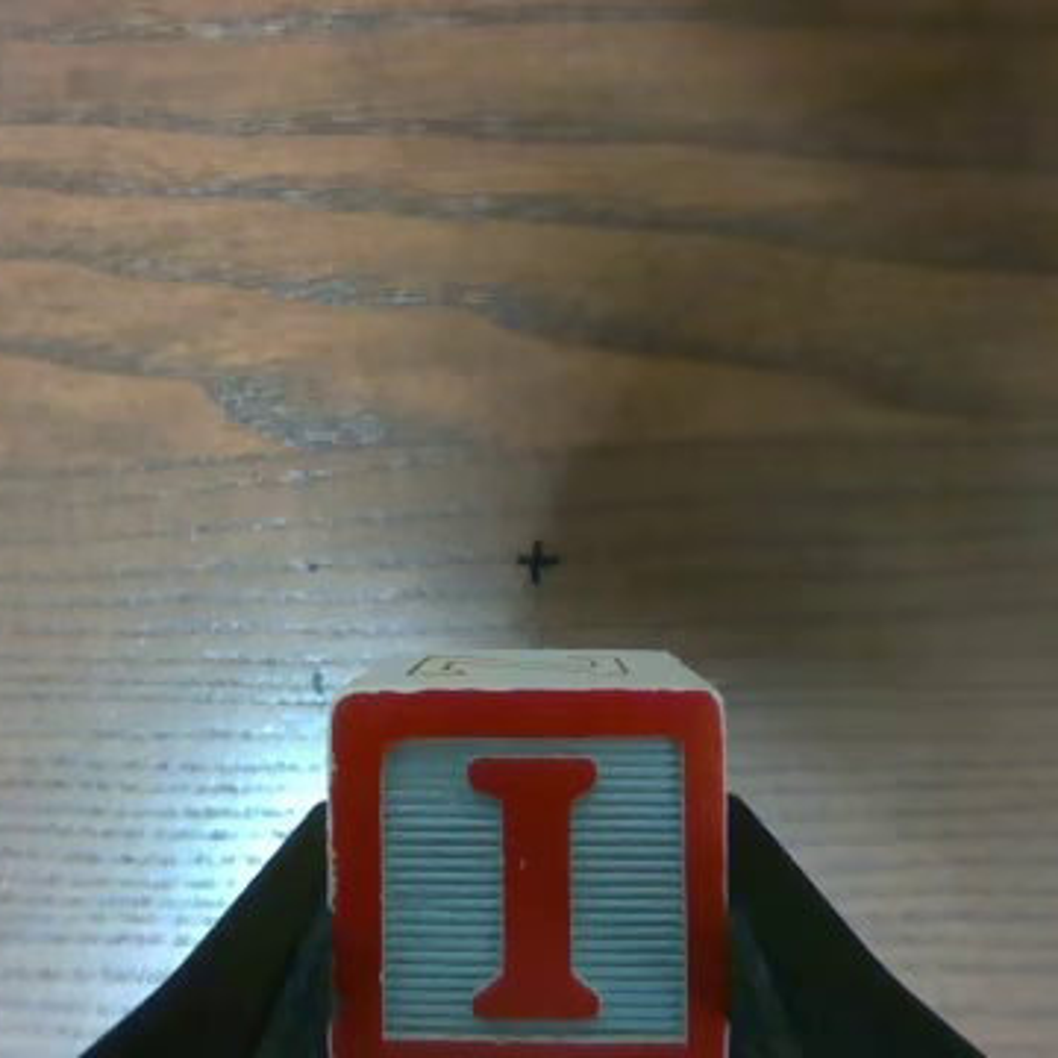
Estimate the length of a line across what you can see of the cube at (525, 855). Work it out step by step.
True span ≈ 2.9 cm
Edge pixels: (330, 855), (724, 855)
Span in pixels = 724 − 330 = 394 px
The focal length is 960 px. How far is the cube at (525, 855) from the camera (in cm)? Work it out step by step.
Depth = focal length × true span / span in pixels = 960 × 2.9 / 394 = 7.1 cm
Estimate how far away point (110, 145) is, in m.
0.14
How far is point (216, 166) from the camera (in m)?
0.14
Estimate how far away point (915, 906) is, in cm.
13.7
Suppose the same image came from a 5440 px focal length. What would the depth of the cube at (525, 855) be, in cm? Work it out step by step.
Depth = focal length × true span / span in pixels = 5440 × 2.9 / 394 = 40.0 cm
